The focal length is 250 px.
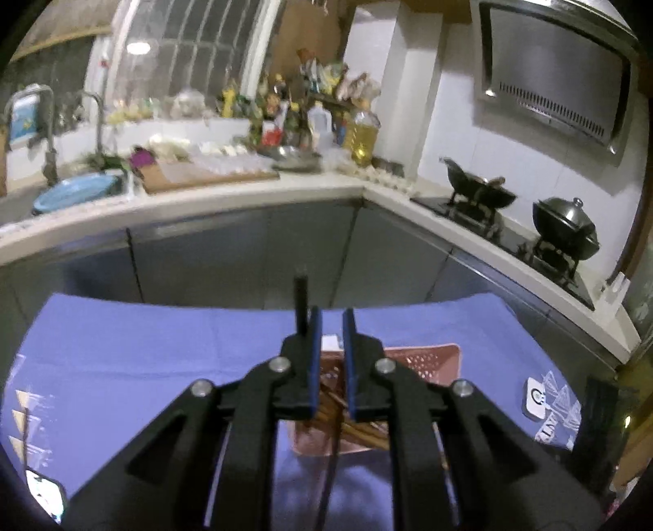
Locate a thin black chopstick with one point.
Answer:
(331, 473)

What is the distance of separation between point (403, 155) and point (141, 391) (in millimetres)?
1345

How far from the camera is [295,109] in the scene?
3.065 feet

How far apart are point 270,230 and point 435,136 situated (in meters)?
1.004

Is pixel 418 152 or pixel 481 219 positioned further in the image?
pixel 418 152

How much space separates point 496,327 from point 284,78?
129.7 cm

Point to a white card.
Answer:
(536,402)

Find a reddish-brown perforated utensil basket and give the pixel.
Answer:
[425,361]

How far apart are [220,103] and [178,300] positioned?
0.846 m

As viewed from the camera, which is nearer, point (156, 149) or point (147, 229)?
point (147, 229)

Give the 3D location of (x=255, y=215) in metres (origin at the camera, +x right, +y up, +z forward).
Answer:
(-0.192, 0.116, 0.625)

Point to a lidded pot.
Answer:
[567, 228]

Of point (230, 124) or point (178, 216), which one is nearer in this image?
point (178, 216)

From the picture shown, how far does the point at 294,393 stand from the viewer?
2.66 inches

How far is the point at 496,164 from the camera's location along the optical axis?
0.932 metres

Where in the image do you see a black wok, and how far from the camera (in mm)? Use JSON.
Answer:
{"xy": [478, 192], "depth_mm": 741}

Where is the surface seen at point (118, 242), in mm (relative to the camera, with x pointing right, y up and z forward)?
(-439, 38, 386)

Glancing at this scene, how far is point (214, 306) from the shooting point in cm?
66.6

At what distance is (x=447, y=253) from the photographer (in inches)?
28.08

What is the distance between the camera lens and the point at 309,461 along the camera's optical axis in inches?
8.25

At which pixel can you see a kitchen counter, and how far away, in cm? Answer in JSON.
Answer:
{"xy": [244, 195], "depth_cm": 56.0}

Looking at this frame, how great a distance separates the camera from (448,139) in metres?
1.071

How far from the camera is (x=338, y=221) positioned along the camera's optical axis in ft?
2.898
